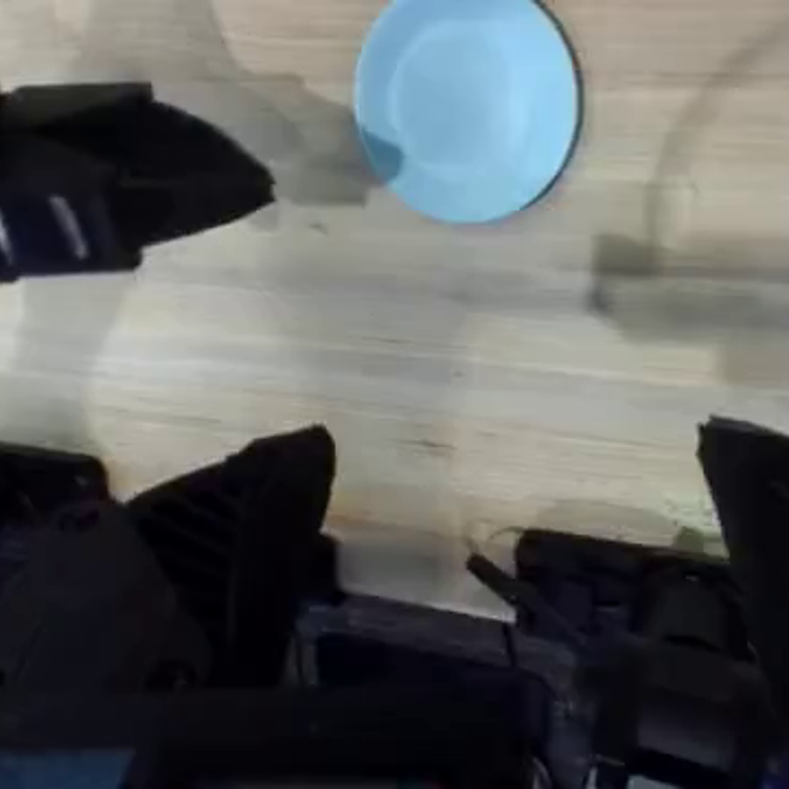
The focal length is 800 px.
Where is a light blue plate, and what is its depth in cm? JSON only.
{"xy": [465, 69], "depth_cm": 38.7}
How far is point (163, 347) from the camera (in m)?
0.500
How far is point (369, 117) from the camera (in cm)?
40.6
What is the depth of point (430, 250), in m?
0.428
